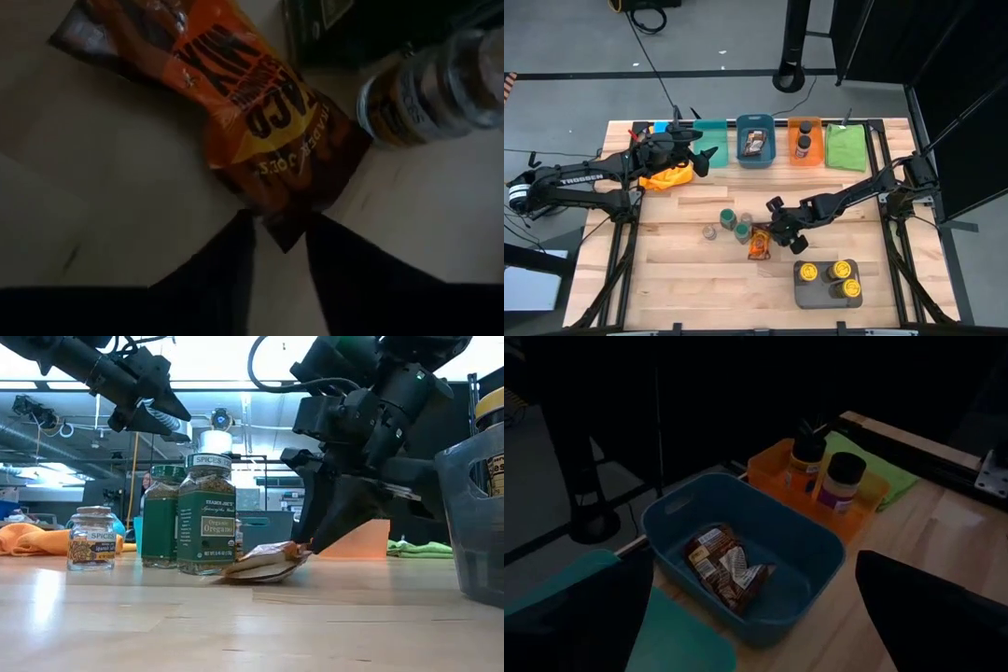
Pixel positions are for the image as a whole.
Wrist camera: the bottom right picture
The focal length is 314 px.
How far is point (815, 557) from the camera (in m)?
0.37
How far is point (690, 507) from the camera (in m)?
0.41
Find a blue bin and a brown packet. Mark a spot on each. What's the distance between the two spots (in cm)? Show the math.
Blue bin: at (805, 544), depth ~ 37.6 cm
Brown packet: at (723, 563), depth ~ 36.6 cm
Gap across the image ~ 10.1 cm
Depth gap = 37.6 - 36.6 = 1.0 cm
Distance = sqrt(gap across the image**2 + depth gap**2) = sqrt(10.1**2 + 1.0**2) = 10.1 cm
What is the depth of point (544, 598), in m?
0.29
